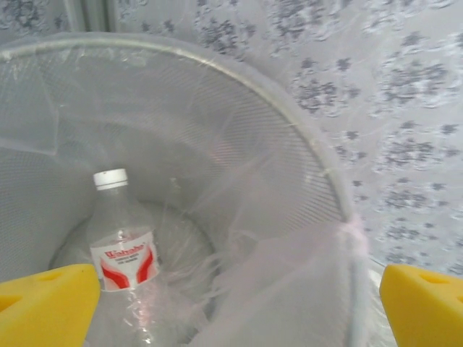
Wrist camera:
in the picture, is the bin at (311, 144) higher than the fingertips yes
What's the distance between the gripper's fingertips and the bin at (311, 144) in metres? 0.130 metres
